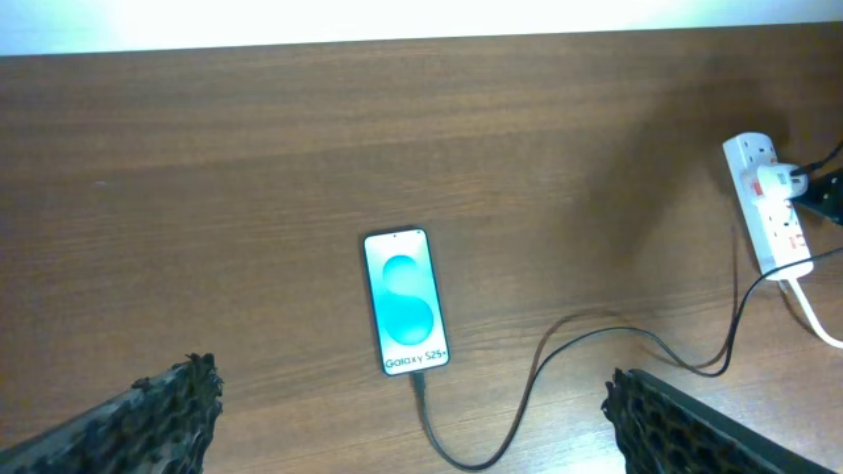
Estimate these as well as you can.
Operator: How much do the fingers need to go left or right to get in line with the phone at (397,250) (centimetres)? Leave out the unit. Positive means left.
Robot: +2.9
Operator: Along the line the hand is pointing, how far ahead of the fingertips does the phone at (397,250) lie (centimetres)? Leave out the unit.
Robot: 36.9
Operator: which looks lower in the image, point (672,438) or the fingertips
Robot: point (672,438)
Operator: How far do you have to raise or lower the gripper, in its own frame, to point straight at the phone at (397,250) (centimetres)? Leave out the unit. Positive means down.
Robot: +16.0
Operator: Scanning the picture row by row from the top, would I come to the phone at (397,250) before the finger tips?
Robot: yes
